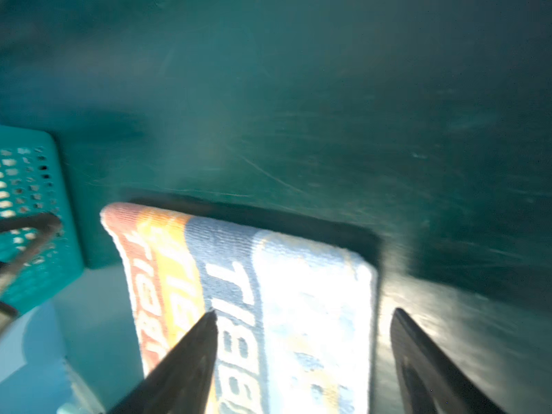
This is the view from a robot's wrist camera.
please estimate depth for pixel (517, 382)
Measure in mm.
Roughly 87 millimetres.
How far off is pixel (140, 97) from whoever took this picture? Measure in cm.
Depth: 19.2 centimetres.
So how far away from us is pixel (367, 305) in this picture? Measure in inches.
About 4.2 inches.
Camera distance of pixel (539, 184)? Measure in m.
It's roughly 0.069 metres from the lens.
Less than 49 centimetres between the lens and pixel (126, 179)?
Yes.
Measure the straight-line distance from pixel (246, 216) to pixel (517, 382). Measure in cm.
Around 14.7 centimetres, point to point.
